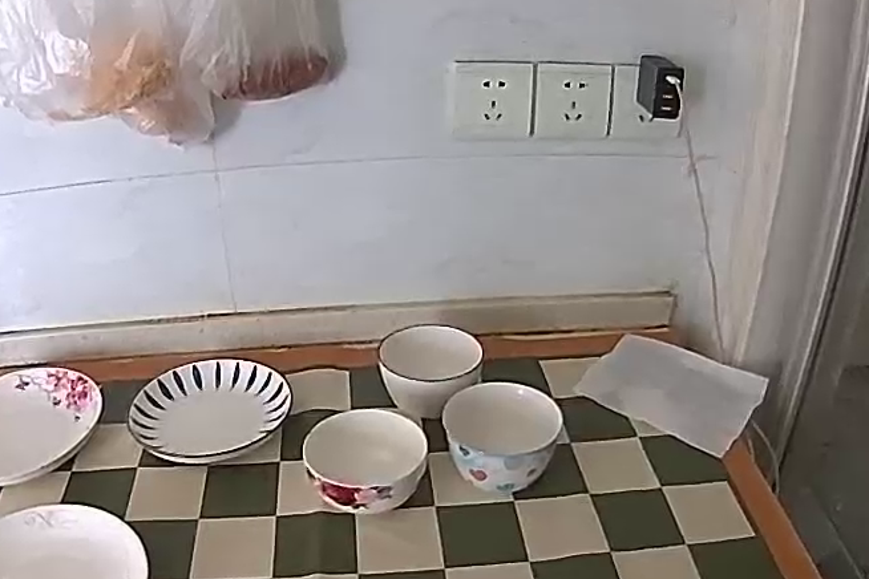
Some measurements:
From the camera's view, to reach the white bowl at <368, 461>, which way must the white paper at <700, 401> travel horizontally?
Left.

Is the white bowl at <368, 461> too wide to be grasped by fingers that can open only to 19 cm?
No.

